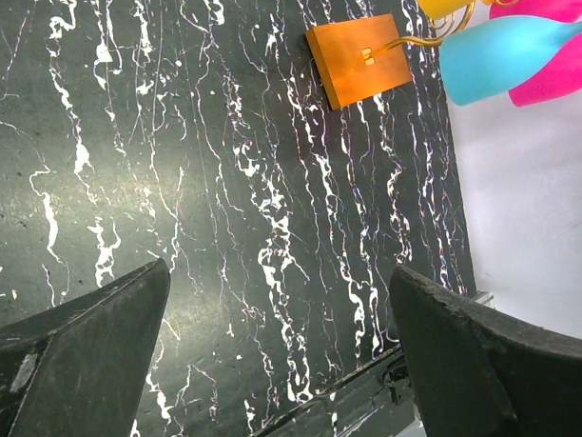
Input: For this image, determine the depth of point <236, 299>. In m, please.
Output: Estimated at 0.442 meters.
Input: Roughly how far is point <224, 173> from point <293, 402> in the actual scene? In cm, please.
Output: Somewhere around 30.7 centimeters.
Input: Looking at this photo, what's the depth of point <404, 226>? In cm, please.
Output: It's roughly 66.6 centimeters from the lens.
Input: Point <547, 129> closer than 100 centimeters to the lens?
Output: yes
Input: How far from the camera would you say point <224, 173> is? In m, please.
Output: Looks like 0.445 meters.
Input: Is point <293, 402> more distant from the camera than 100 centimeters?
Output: no
